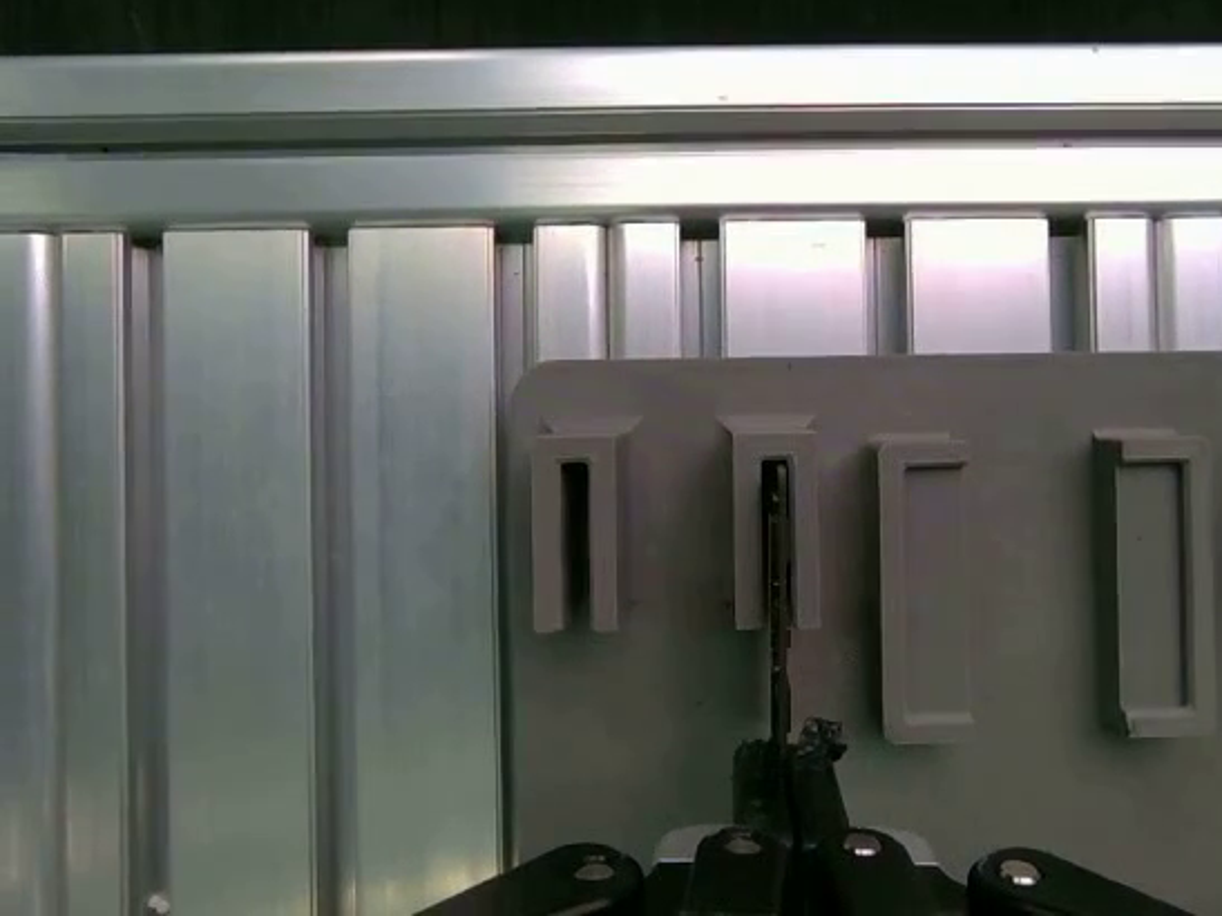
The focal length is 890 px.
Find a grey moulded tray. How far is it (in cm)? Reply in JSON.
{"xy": [1113, 631], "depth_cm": 17.6}
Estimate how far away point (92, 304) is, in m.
0.185
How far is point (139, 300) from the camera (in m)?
0.188
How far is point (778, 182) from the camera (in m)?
0.189
